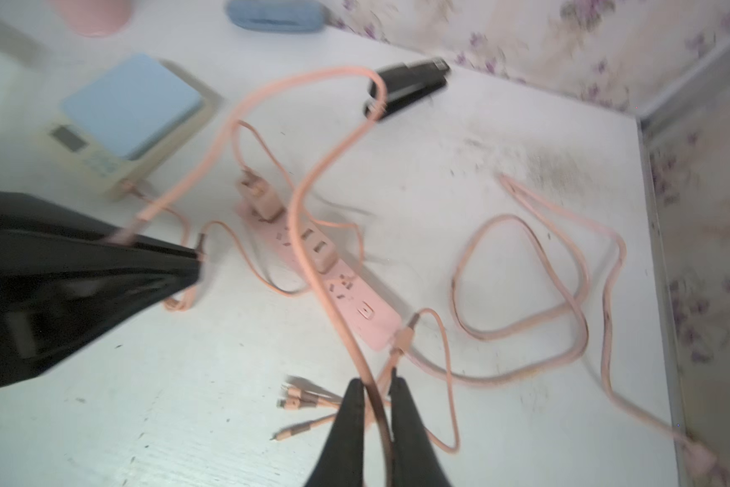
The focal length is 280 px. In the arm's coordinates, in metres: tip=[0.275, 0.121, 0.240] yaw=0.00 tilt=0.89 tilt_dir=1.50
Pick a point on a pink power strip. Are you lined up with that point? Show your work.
Pink power strip: pixel (373, 320)
Going straight down, the gripper lands at: (358, 377)
Gap right in the picture: about 0.014 m
Gap up in the picture: about 0.052 m
Picture right, in the arm's axes = (cos(yaw), sin(yaw)) = (cos(0.00), sin(0.00)) = (1.000, 0.000)
Picture up, in the arm's axes = (-sin(yaw), cos(yaw)) = (0.000, 1.000)
Move = gap right * picture right + gap up * picture up = 0.014 * (1.000, 0.000) + 0.052 * (0.000, 1.000) = (0.014, 0.052) m
New position = tip + move = (0.275, 0.121) + (0.014, 0.052) = (0.289, 0.173) m
Distance to move = sqrt(0.014^2 + 0.052^2) = 0.054 m
Lined up (within 0.02 m)? 0.054 >= 0.02, so no
